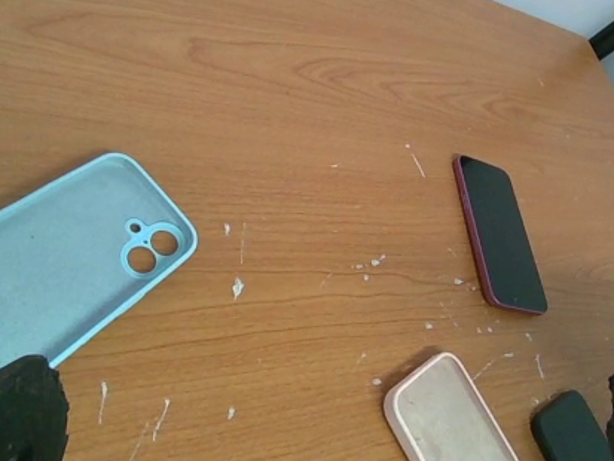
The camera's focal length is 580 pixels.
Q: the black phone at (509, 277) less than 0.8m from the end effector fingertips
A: Yes.
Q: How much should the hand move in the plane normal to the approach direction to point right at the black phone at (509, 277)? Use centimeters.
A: Right by 14.5cm and down by 20.6cm.
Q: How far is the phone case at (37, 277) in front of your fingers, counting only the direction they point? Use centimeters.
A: Approximately 16.4cm.
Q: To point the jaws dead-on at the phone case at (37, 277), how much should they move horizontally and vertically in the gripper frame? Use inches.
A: Left by 5.7in and down by 3.6in.
